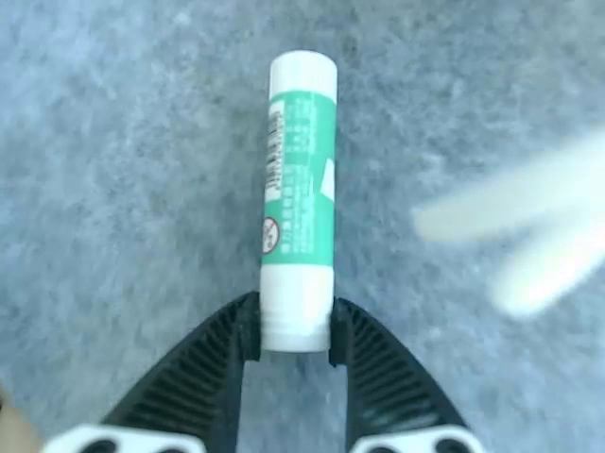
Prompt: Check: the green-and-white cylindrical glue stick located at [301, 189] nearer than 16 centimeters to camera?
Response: Yes

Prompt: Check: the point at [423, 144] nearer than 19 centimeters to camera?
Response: Yes

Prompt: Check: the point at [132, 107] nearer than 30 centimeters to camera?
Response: Yes

